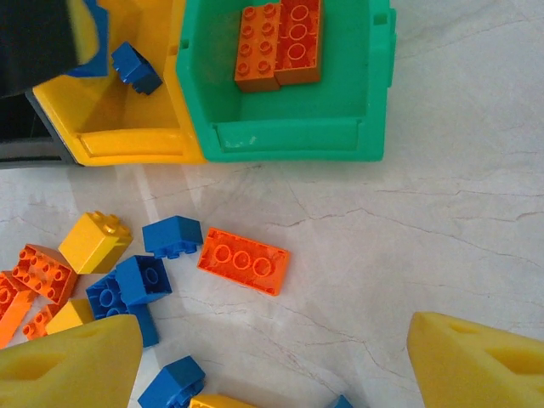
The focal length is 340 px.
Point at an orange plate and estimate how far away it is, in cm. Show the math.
Location: (242, 261)
Edge pixels: (237, 282), (251, 240)
Size in pixels = √((251 − 237)² + (282 − 240)²) = 44 px
Real size ≈ 3.1 cm
Distance from the camera = focal length × real size / size in pixels = 340 × 3.1 / 44 = 24.0 cm
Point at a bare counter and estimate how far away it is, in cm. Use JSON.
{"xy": [425, 229], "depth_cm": 21.3}
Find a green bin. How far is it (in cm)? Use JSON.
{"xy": [289, 140], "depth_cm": 21.2}
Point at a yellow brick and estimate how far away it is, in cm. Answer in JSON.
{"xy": [94, 241], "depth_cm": 25.9}
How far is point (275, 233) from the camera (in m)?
0.245
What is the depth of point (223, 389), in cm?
23.6
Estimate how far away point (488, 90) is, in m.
0.216
